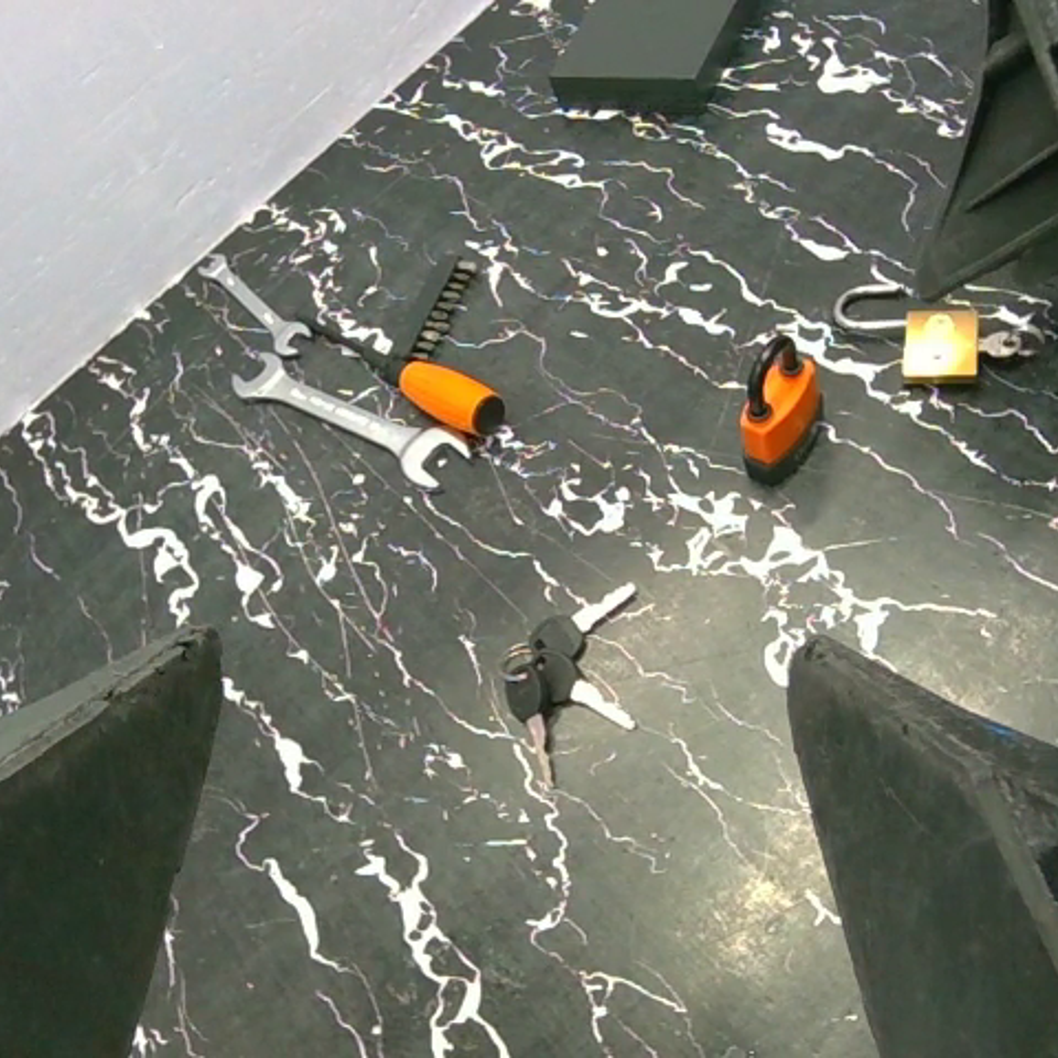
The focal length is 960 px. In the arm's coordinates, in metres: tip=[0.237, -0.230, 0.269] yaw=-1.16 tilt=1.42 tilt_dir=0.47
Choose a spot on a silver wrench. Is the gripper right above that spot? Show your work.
Silver wrench: at (413, 441)
Going straight down, the gripper lands at: (723, 910)
Offset right in the image ≈ -0.139 m
Offset up in the image ≈ 0.242 m
Image right, in the arm's axes = (cos(yaw), sin(yaw)) = (cos(-1.16), sin(-1.16)) = (0.399, -0.917)
Image up, in the arm's axes = (-sin(yaw), cos(yaw)) = (0.917, 0.399)
Move = offset right · image right + offset up · image up = -0.139 · (0.399, -0.917) + 0.242 · (0.917, 0.399) = (0.166, 0.224) m
New position = tip + move = (0.237, -0.230) + (0.166, 0.224) = (0.403, -0.006) m
Length of the move = √(0.166² + 0.224²) = 0.279 m
Lined up (within 0.02 m)? 0.279 ≥ 0.02, so no
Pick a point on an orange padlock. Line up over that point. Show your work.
Orange padlock: at (783, 408)
Going straight down, the gripper lands at: (723, 910)
Offset right in the image ≈ 0.050 m
Offset up in the image ≈ 0.193 m
Image right, in the arm's axes = (cos(yaw), sin(yaw)) = (cos(-1.16), sin(-1.16)) = (0.399, -0.917)
Image up, in the arm's axes = (-sin(yaw), cos(yaw)) = (0.917, 0.399)
Move = offset right · image right + offset up · image up = 0.050 · (0.399, -0.917) + 0.193 · (0.917, 0.399) = (0.197, 0.031) m
New position = tip + move = (0.237, -0.230) + (0.197, 0.031) = (0.434, -0.199) m
Length of the move = √(0.197² + 0.031²) = 0.199 m
Lined up to begin with (within 0.02 m)? 0.199 ≥ 0.02, so no
